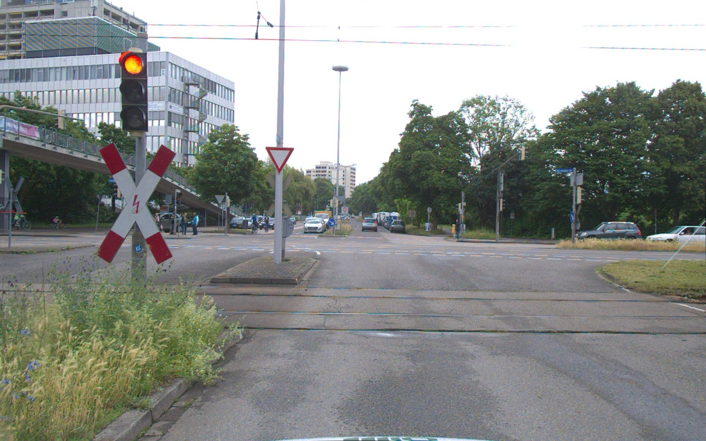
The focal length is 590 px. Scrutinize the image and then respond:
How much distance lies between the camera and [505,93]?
66.6 meters

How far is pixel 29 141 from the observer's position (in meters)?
36.7

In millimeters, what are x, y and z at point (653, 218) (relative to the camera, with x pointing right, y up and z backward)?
(28093, -154, -56580)

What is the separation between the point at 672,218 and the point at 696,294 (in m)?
47.5

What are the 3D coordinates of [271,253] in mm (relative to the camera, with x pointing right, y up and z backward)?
(-3124, -1259, -21272)

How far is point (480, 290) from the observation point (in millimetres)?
13319

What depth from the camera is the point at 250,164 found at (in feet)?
166

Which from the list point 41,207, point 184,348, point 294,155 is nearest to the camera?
point 184,348

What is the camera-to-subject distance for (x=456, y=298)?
38.6 ft

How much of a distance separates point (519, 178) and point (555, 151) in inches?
236

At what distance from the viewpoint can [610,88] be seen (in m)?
55.6

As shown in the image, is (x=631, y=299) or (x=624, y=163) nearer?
(x=631, y=299)

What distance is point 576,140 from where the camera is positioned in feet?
172

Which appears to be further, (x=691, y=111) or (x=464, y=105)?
(x=464, y=105)

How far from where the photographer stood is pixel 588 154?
5581 centimetres

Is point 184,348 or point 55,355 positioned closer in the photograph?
point 55,355

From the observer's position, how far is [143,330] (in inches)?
208

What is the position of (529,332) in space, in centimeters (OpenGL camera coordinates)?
(239, -154, -832)

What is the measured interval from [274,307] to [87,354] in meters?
5.17

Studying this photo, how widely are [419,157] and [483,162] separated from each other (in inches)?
273

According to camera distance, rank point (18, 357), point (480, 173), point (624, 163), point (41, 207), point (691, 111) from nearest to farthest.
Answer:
1. point (18, 357)
2. point (624, 163)
3. point (691, 111)
4. point (41, 207)
5. point (480, 173)

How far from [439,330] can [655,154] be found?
50.3m

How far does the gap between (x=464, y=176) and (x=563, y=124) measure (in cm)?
1343
